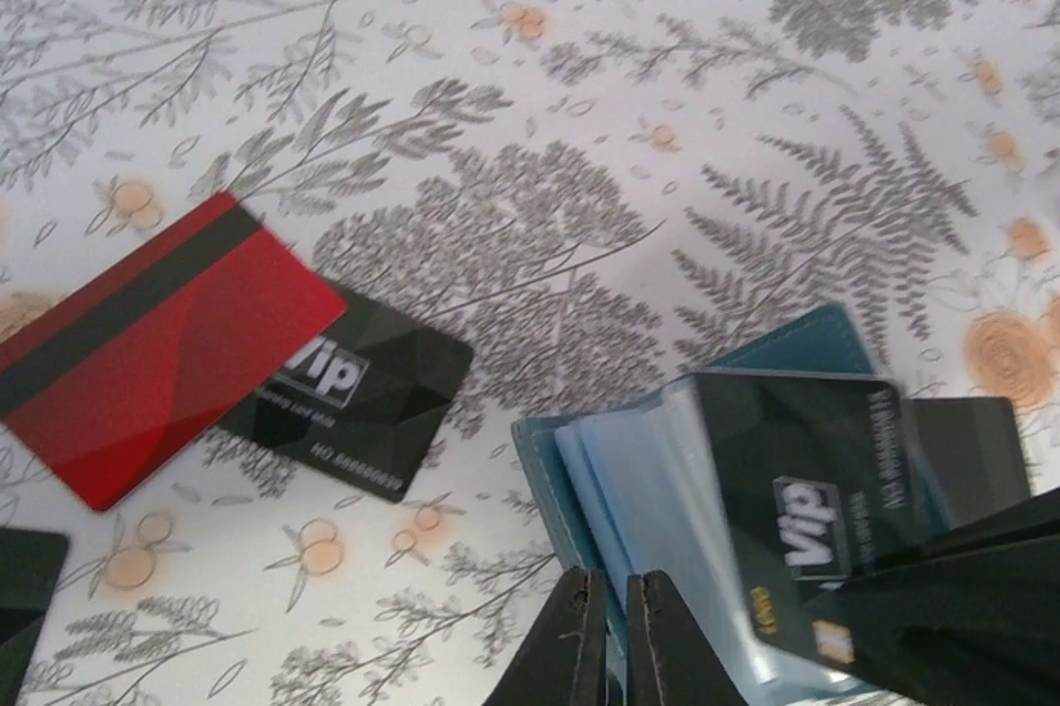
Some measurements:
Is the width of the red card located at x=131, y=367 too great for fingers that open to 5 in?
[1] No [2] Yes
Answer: 1
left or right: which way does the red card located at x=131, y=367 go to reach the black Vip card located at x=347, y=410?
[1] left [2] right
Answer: 2
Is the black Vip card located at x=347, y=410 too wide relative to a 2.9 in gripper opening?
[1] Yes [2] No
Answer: 2
